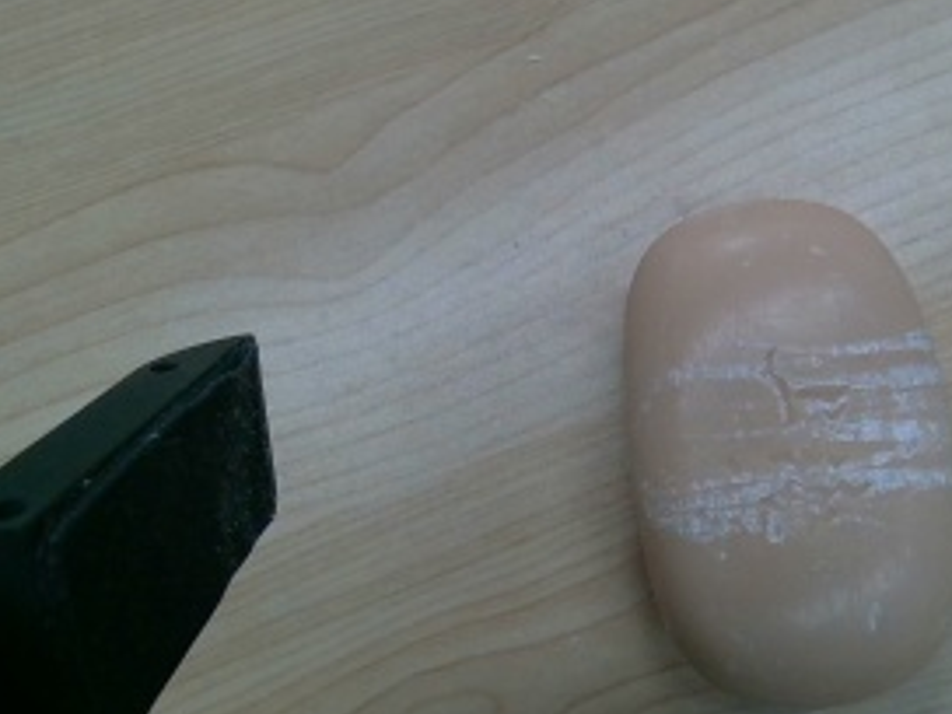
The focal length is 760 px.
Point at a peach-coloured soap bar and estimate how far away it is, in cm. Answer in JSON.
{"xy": [796, 453], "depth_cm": 12.9}
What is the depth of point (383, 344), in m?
0.164
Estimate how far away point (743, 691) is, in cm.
13.2
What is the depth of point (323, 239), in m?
0.168
